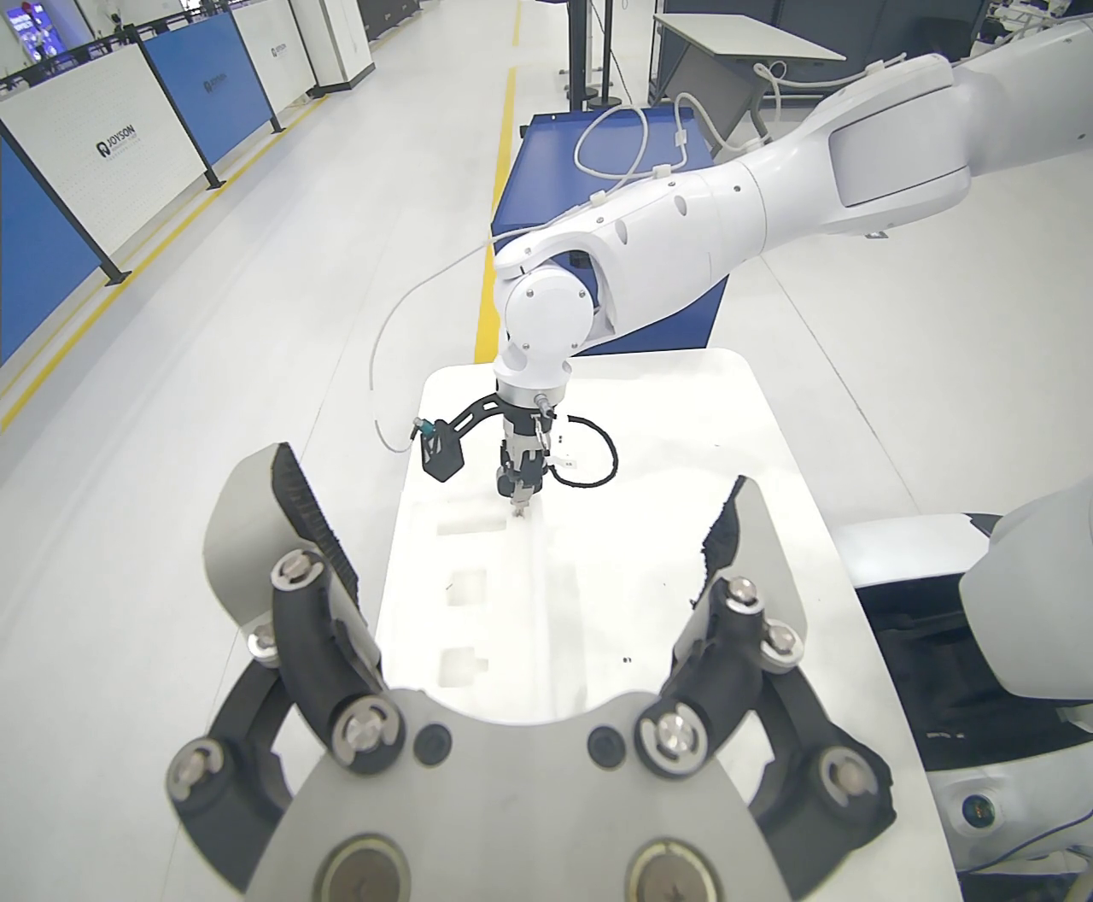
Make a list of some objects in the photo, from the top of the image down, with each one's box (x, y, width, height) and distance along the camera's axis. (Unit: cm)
- white partition panel: [232, 0, 84, 113]; 375.3 cm
- white folding table: [649, 13, 196, 124]; 209.1 cm
- blue partition panel: [146, 14, 126, 149]; 303.7 cm
- blue partition panel: [492, 106, 235, 249]; 77.6 cm
- white folding table: [377, 350, 584, 552]; 51.0 cm

